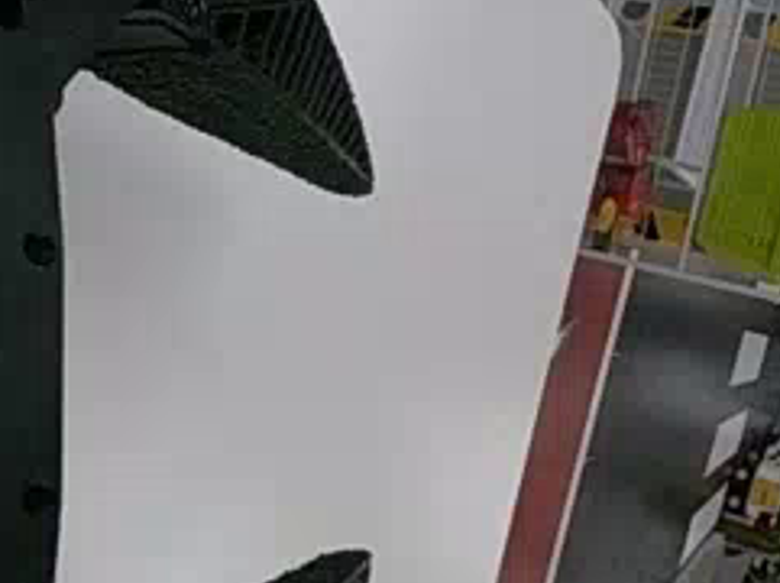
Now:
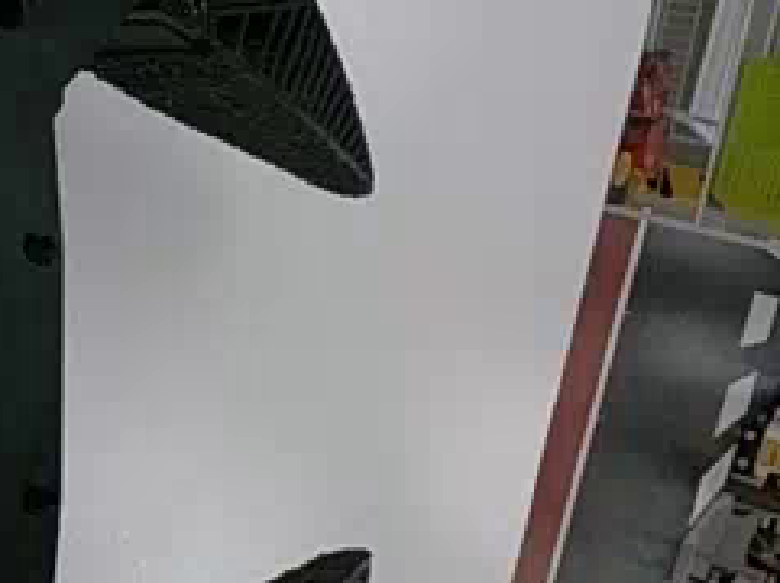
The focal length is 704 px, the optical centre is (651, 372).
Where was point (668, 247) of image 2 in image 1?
[655, 290]
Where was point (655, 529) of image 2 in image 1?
[645, 570]
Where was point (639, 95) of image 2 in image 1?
[622, 141]
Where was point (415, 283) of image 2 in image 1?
[367, 356]
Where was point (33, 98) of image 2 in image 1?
on the gripper
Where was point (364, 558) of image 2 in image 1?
on the gripper
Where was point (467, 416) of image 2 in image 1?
[426, 484]
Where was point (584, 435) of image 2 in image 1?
[572, 477]
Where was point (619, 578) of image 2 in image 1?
out of view
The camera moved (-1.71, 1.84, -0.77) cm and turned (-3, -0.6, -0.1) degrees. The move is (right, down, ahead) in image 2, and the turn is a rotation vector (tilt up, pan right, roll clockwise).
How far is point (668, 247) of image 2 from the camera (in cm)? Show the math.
In image 1: (655, 290)
Lens distortion: small
With the camera's turn undone = (655, 290) rotated by (3, 0.6, 0.1) degrees = (663, 252)
Shift in x = 663 - 668 = -5 px, too small to triangulate
Depth by eye ≈ 364.7 cm
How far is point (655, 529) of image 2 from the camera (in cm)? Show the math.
In image 1: (645, 570)
Lens distortion: small
With the camera's turn undone = (645, 570) rotated by (3, 0.6, 0.1) degrees = (652, 531)
Shift in x = 652 - 655 = -3 px, too small to triangulate
Depth by eye ≈ 529.9 cm
